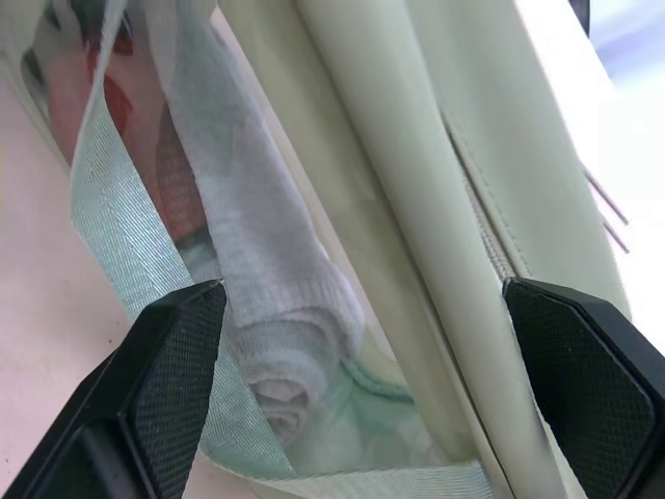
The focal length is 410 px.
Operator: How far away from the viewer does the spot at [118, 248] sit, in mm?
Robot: 118 millimetres
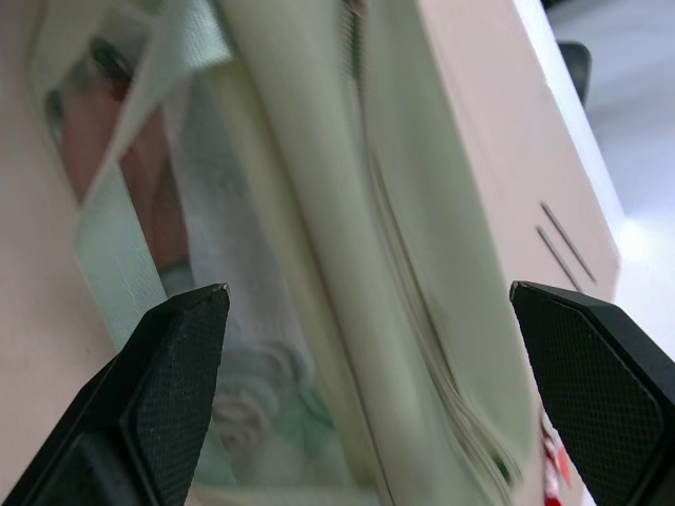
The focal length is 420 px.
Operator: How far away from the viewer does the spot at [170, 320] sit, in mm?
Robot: 74 millimetres
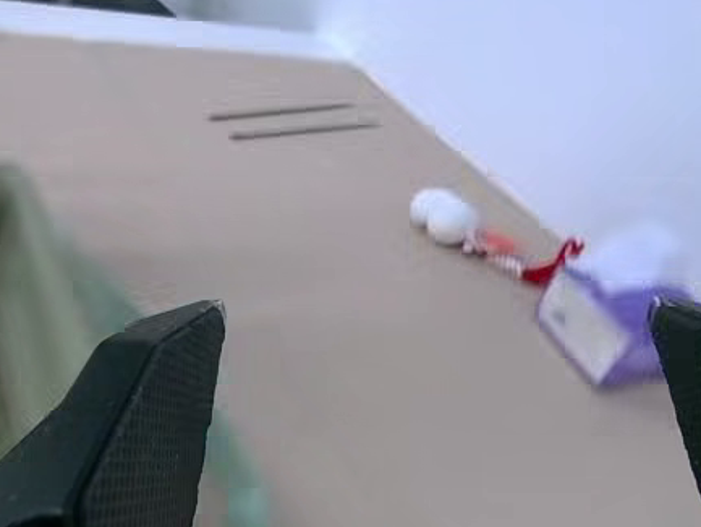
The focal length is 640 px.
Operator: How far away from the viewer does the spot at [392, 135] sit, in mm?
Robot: 788 millimetres
